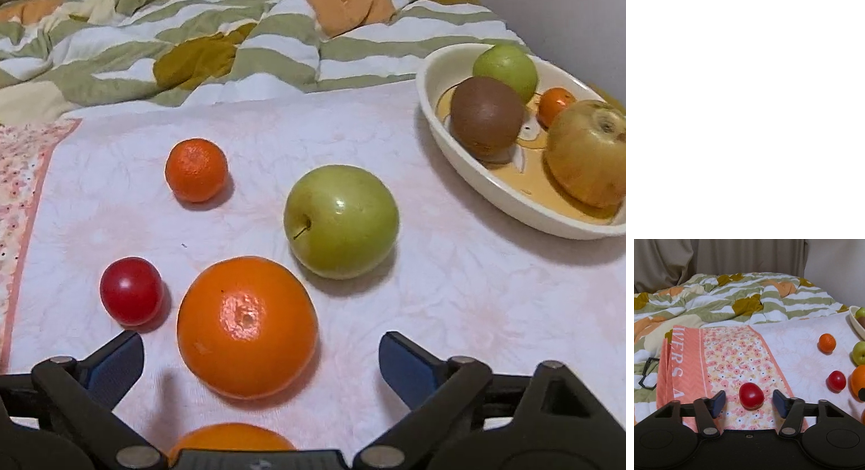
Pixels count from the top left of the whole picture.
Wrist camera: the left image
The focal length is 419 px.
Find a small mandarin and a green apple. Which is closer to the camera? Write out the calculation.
Small mandarin: pixel (196, 170), depth ≈ 22.6 cm
Green apple: pixel (342, 221), depth ≈ 17.9 cm
Compare the depths: 17.9 < 22.6
Answer: green apple
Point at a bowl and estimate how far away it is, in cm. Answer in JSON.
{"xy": [531, 221], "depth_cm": 20.1}
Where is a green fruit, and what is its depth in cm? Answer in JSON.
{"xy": [506, 72], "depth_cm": 24.7}
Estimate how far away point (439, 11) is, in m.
0.78
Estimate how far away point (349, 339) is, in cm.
19.0
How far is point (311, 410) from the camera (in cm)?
17.1
